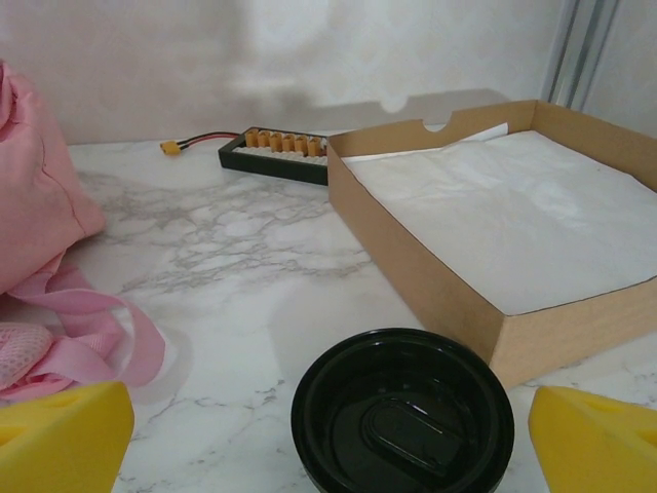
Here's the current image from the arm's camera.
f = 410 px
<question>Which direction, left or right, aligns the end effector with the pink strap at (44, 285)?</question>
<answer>Pretty sure it's left.</answer>
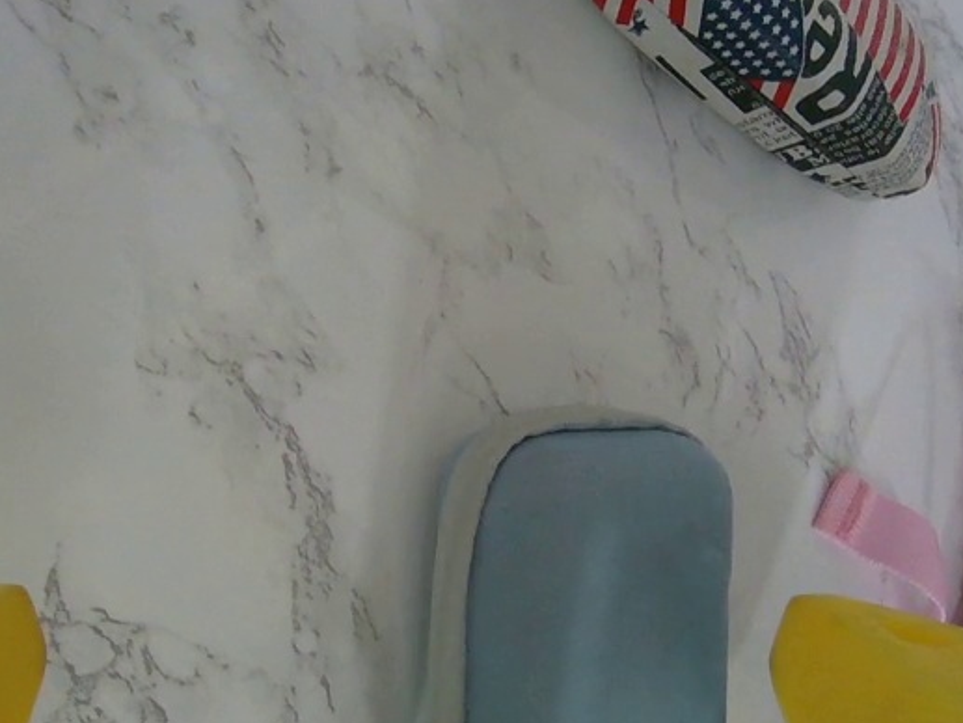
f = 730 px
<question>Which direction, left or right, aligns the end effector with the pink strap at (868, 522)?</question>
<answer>Pretty sure it's right.</answer>
